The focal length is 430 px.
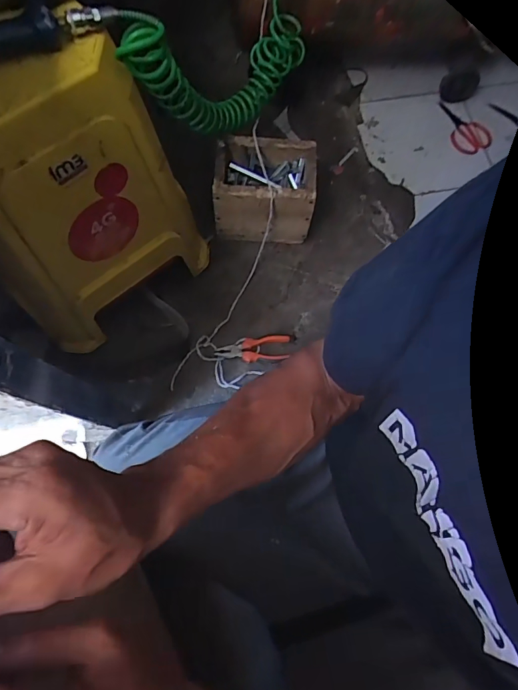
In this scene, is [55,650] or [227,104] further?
[227,104]

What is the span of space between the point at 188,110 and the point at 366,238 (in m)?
0.482

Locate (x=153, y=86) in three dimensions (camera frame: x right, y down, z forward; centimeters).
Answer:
(-14.5, -35.7, 59.9)

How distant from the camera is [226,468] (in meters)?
0.316

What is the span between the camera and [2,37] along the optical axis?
47.4 centimetres

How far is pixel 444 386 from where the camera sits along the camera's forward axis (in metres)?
0.389

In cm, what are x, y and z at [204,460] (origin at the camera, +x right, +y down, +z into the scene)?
(-3.9, 8.2, 30.7)

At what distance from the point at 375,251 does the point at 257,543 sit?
2.264 feet

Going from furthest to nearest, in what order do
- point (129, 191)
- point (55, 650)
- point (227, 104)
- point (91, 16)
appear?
point (227, 104), point (129, 191), point (91, 16), point (55, 650)

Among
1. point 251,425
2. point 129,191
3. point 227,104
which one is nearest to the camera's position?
point 251,425

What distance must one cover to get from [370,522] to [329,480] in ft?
0.386

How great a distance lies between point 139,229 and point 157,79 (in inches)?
8.90

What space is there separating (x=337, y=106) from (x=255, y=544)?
3.541 ft

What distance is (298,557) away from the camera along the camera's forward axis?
546 mm

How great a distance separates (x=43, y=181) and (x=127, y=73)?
0.168 meters

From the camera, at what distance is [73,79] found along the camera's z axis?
19.35 inches

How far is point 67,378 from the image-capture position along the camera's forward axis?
1.751ft

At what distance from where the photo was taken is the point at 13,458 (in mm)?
228

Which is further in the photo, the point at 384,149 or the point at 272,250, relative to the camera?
the point at 384,149

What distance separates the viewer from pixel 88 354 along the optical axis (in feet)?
2.844

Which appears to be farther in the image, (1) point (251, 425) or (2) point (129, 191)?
(2) point (129, 191)

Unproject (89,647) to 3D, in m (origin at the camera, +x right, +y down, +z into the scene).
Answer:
(-0.090, 0.160, 0.230)

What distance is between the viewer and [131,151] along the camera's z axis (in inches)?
23.93
